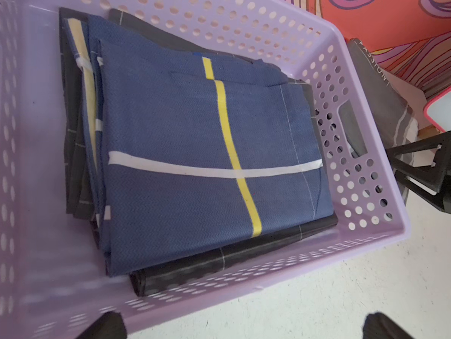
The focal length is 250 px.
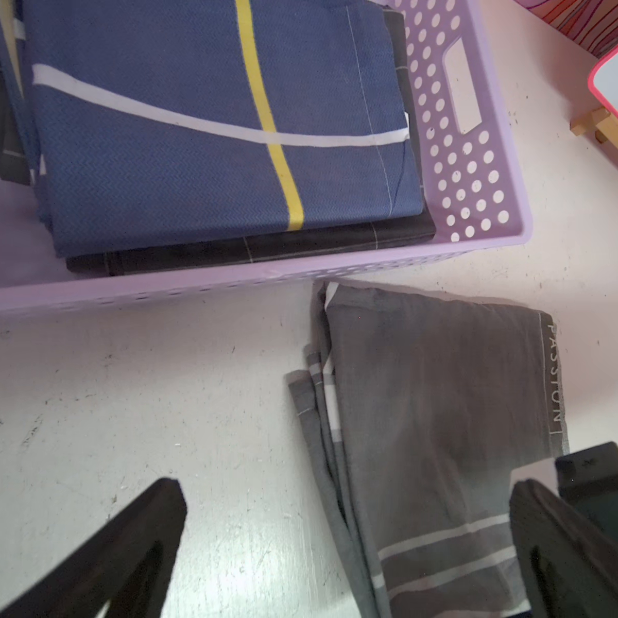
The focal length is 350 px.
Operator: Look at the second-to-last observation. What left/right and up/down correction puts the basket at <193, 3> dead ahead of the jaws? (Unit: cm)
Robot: Left 4.7 cm, then up 12.3 cm.
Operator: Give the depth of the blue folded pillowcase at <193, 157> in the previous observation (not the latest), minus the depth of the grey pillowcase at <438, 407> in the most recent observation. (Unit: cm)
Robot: -7.7 cm.
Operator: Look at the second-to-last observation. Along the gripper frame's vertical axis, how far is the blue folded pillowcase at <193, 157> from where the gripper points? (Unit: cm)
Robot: Up 1.4 cm.
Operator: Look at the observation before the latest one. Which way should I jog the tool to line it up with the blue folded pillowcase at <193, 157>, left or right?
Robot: Left.
